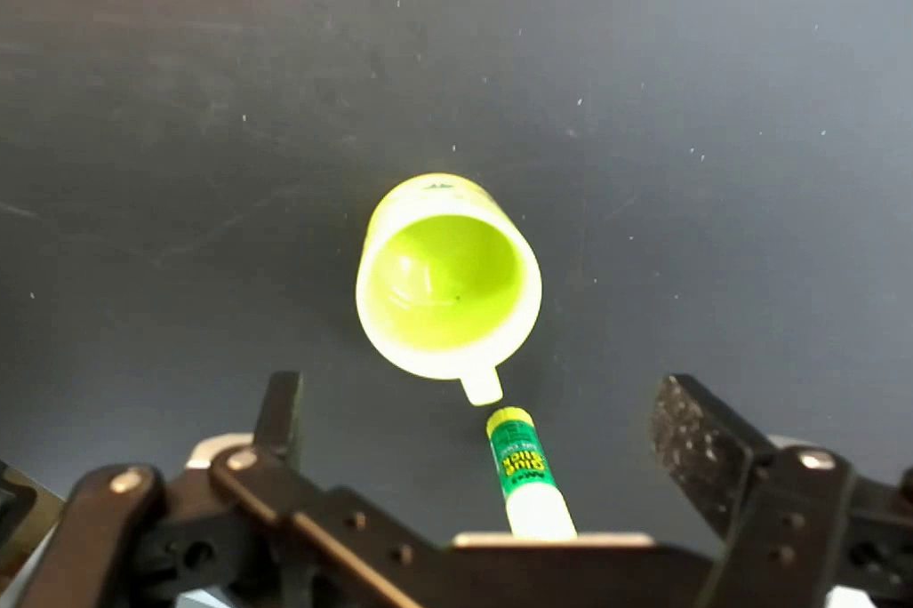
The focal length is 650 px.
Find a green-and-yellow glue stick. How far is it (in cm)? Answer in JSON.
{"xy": [524, 458], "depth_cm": 37.3}
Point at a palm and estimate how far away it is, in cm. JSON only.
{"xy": [570, 578], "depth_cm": 8.9}
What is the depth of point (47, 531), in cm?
100.8
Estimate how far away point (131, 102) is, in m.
0.367
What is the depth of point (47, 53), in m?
0.360
